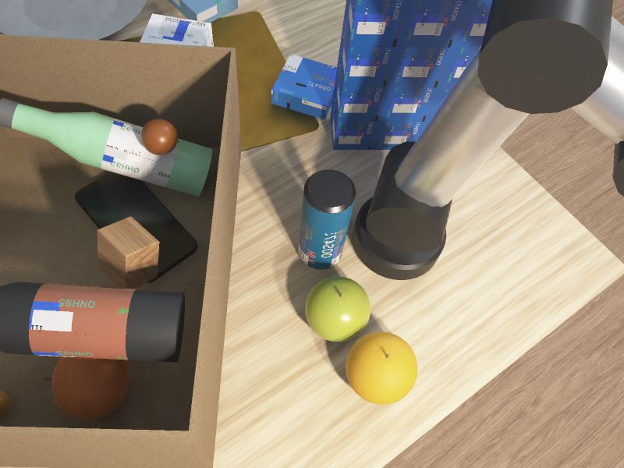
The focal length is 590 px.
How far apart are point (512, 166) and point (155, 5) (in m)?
0.584

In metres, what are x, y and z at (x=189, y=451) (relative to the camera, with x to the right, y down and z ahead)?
(-0.100, 0.177, 0.478)

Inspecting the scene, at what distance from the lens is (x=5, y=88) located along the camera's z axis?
2.219ft

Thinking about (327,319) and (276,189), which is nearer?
(327,319)

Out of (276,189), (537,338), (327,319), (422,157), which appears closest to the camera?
(422,157)

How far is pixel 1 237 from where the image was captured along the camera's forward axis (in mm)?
681

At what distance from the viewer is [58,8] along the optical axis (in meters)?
0.877

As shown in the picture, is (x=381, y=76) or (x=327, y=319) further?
(x=381, y=76)

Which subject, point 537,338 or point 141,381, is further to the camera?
point 537,338

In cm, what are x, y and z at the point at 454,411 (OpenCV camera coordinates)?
(30.6, 38.1, 125.6)

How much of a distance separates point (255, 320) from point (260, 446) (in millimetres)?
136

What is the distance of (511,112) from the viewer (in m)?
0.454

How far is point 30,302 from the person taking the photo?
47.0 centimetres

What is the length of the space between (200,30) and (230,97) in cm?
16.0

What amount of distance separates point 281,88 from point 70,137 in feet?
0.932

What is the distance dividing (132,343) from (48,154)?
0.378 m

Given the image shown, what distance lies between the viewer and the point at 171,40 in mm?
690

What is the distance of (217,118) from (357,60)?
188mm

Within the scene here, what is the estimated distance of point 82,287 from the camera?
49.2cm

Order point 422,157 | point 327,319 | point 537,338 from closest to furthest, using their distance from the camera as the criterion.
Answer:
point 422,157 < point 327,319 < point 537,338

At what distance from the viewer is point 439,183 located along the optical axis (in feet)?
1.809

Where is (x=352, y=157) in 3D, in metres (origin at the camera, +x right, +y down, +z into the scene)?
(0.054, -0.102, 0.780)

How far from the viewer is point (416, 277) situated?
69.0 cm
